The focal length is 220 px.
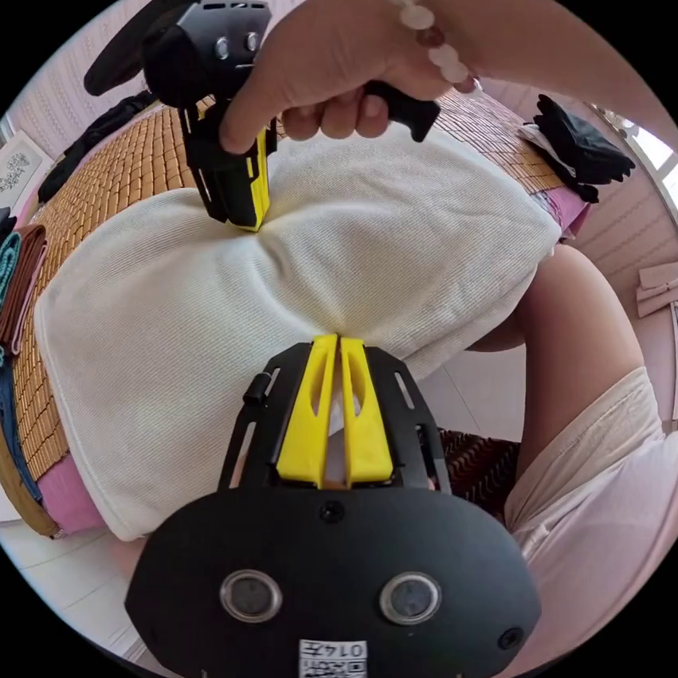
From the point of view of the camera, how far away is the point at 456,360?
31.39 inches

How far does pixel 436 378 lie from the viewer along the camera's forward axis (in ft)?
2.529

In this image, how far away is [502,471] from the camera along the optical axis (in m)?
0.268

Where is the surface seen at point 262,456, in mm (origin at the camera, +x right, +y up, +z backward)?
(-24, -37, -63)

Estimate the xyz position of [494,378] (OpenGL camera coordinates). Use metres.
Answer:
(0.650, -0.168, -0.797)

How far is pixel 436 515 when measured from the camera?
0.143 feet

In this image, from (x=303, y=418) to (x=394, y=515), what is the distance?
45 millimetres

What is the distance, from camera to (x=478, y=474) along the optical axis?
0.302 m

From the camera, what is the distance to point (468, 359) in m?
0.803

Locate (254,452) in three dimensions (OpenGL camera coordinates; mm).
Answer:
(-27, -37, -64)

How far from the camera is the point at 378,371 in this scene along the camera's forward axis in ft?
0.321

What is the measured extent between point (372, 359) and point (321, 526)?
0.074 meters

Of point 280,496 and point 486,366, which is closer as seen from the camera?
point 280,496

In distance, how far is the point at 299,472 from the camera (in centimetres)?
6.1

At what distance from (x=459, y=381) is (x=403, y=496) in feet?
2.822

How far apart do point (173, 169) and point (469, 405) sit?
3.540ft

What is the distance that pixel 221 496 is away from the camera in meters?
0.046

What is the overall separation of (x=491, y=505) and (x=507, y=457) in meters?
0.097

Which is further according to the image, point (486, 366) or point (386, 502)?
point (486, 366)

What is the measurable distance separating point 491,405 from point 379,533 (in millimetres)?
976
